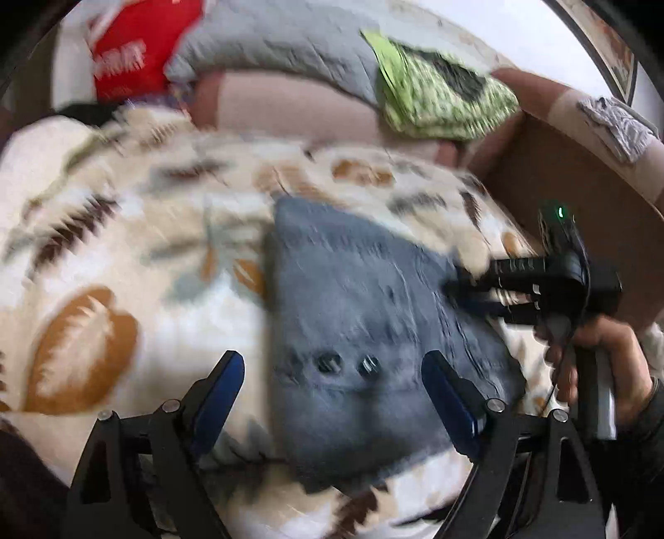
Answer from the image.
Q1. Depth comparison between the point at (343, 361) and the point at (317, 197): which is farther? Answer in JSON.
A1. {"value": "point at (317, 197)"}

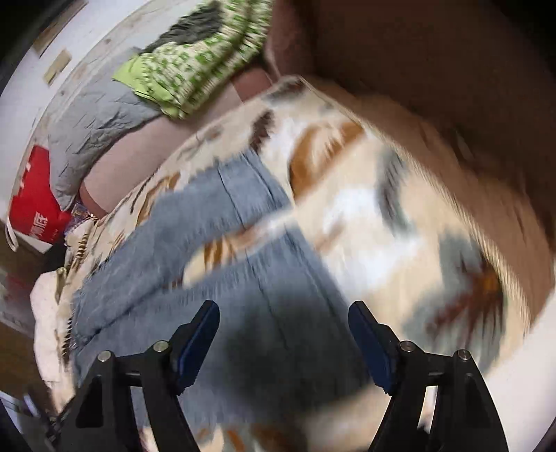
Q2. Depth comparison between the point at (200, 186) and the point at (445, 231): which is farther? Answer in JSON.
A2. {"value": "point at (200, 186)"}

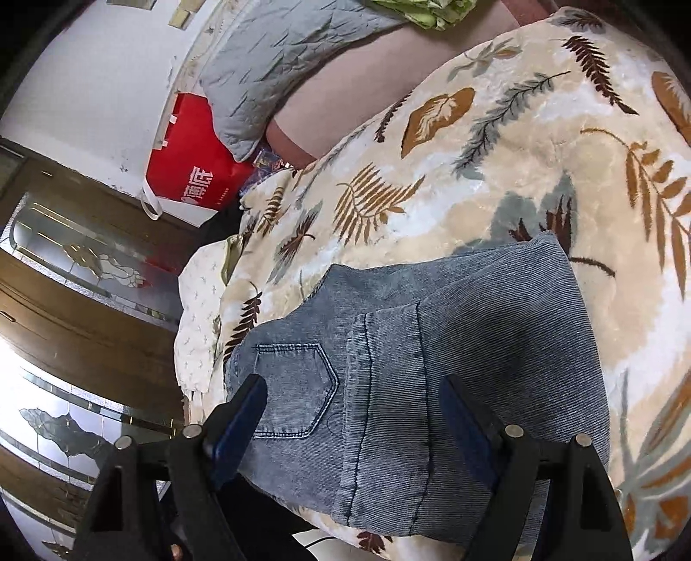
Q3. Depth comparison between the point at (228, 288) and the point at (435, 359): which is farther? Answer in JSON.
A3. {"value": "point at (228, 288)"}

